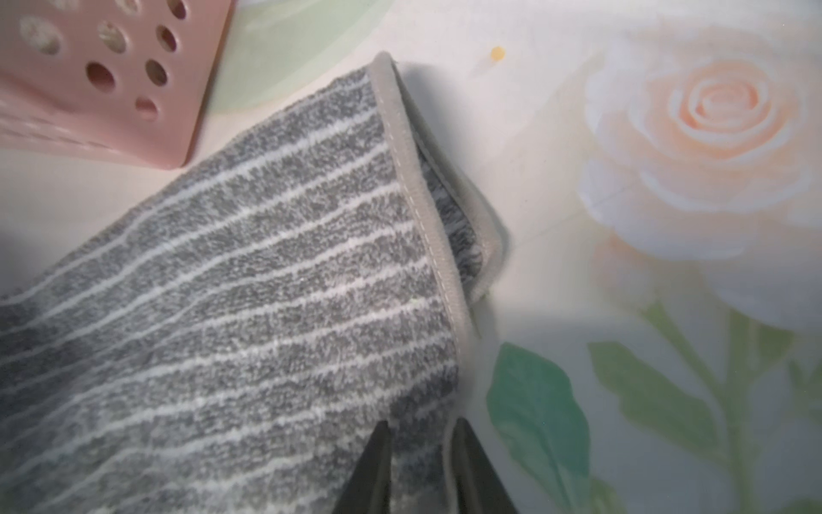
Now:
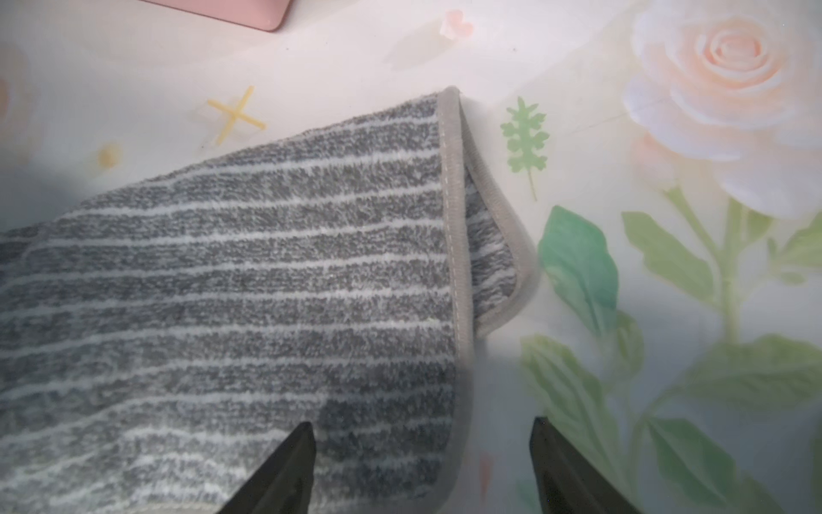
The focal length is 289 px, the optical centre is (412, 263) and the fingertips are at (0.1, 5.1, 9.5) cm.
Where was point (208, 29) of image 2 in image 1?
[119, 176]
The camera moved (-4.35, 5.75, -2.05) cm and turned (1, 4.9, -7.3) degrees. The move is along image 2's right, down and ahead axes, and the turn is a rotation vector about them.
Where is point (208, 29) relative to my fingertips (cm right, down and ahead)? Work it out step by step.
In image 1: (119, 176)
Lens distortion: small
Corrected for the turn = (119, 176) rotated by (-1, -4.9, 7.3) degrees = (81, 132)
Parallax in x = 81 - 208 = -127 px
Pixels from centre = 81 - 412 = -331 px
Depth = (focal length * move right - pixels from centre * move ahead) / parallax = (289 * (-4.35) - (-331) * (-2.05)) / (-127) = (-1257.15 - 678.55) / (-127) = -1935.7 / (-127) = 15.2 cm
Right of the camera ≈ -10.8 cm
Down from the camera ≈ -11.5 cm
From the fingertips = (right, down, depth) - fingertips = (-10.8, -11.5, 15.2) - (0.1, 5.1, 9.5) = (-10.9, -16.6, 5.7) cm
If I closed now, would that point be between the fingertips? no
